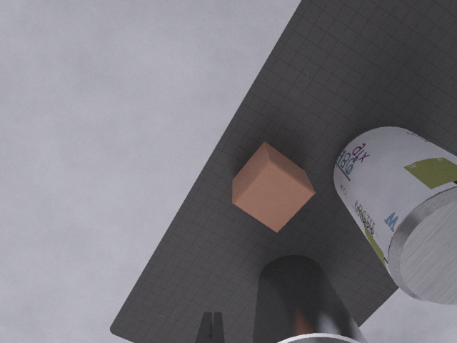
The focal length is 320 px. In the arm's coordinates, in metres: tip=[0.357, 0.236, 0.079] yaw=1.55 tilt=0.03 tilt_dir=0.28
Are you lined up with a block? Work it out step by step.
Block: pixel (271, 188)
Going straight down, the gripper lands at: (225, 168)
Error right in the picture ≈ 0.034 m
Error up in the picture ≈ 0.003 m
Picture right, in the arm's axes = (cos(yaw), sin(yaw)) = (cos(1.55), sin(1.55)) = (0.021, 1.000)
Picture up, in the arm's axes = (-sin(yaw), cos(yaw)) = (-1.000, 0.021)
Move = error right × picture right + error up × picture up = 0.034 × (0.021, 1.000) + 0.003 × (-1.000, 0.021) = (-0.002, 0.034) m
Target = tip + move = (0.357, 0.236) + (-0.002, 0.034) = (0.355, 0.270) m
Distance to move = √((-0.002)² + 0.034²) = 0.034 m
Lined up (within 0.02 m)? 0.034 ≥ 0.02, so no
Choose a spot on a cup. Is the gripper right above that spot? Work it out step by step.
Cup: pixel (300, 306)
Going straight down, the gripper lands at: (225, 168)
Error right in the picture ≈ 0.055 m
Error up in the picture ≈ -0.077 m
Picture right, in the arm's axes = (cos(yaw), sin(yaw)) = (cos(1.55), sin(1.55)) = (0.021, 1.000)
Picture up, in the arm's axes = (-sin(yaw), cos(yaw)) = (-1.000, 0.021)
Move = error right × picture right + error up × picture up = 0.055 × (0.021, 1.000) + (-0.077) × (-1.000, 0.021) = (0.078, 0.053) m
Target = tip + move = (0.357, 0.236) + (0.078, 0.053) = (0.435, 0.289) m
Distance to move = √(0.078² + 0.053²) = 0.094 m
Lined up (within 0.02 m)? 0.094 ≥ 0.02, so no
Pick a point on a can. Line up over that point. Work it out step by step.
Can: pixel (405, 208)
Going straight down, the gripper lands at: (225, 168)
Error right in the picture ≈ 0.094 m
Error up in the picture ≈ 0.020 m, after correcting for the viewing angle (in raw pixels, the point is below the landing spot)
Picture right, in the arm's axes = (cos(yaw), sin(yaw)) = (cos(1.55), sin(1.55)) = (0.021, 1.000)
Picture up, in the arm's axes = (-sin(yaw), cos(yaw)) = (-1.000, 0.021)
Move = error right × picture right + error up × picture up = 0.094 × (0.021, 1.000) + 0.020 × (-1.000, 0.021) = (-0.018, 0.094) m
Target = tip + move = (0.357, 0.236) + (-0.018, 0.094) = (0.339, 0.330) m
Distance to move = √((-0.018)² + 0.094²) = 0.096 m
Lined up already (within 0.02 m)? 0.096 ≥ 0.02, so no
